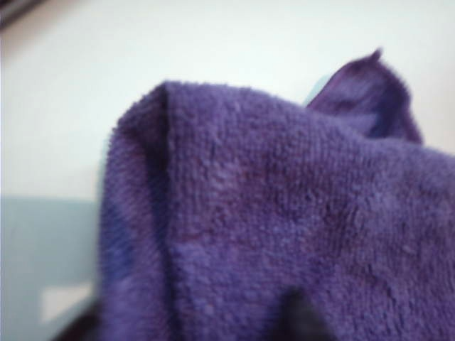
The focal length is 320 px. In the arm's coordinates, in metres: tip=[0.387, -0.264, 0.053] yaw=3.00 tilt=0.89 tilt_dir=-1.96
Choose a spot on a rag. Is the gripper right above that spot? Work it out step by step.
Rag: at (270, 199)
Going straight down, the gripper lands at: (201, 300)
Gap right in the picture ≈ 0.018 m
Gap up in the picture ≈ 0.030 m
Picture right, in the arm's axes = (cos(yaw), sin(yaw)) = (cos(3.00), sin(3.00)) = (-0.990, 0.141)
Picture up, in the arm's axes = (-sin(yaw), cos(yaw)) = (-0.141, -0.990)
Move = gap right × picture right + gap up × picture up = 0.018 × (-0.990, 0.141) + 0.030 × (-0.141, -0.990) = (-0.022, -0.027) m
New position = tip + move = (0.387, -0.264) + (-0.022, -0.027) = (0.365, -0.291) m
Distance to move = √((-0.022)² + (-0.027)²) = 0.035 m
Lined up (within 0.02 m)? 0.035 ≥ 0.02, so no
